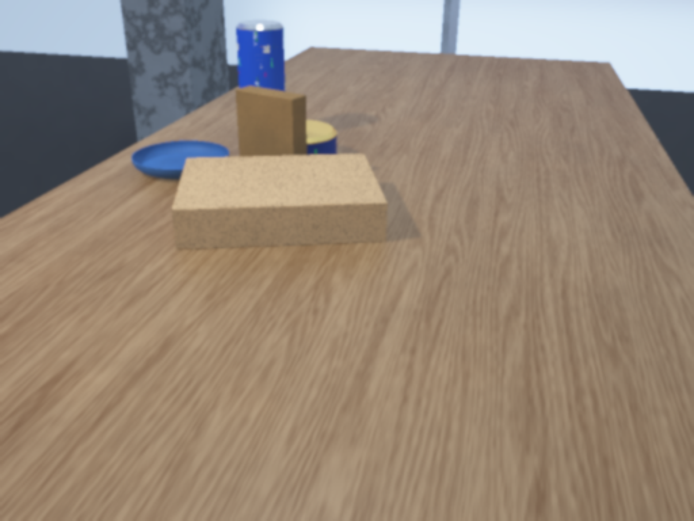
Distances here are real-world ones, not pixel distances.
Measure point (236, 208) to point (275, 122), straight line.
15 cm
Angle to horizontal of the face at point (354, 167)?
0 degrees
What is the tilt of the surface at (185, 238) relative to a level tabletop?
90 degrees
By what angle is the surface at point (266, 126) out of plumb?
0 degrees
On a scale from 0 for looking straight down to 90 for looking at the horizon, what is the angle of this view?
64 degrees
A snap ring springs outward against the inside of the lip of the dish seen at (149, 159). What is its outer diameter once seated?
10 cm
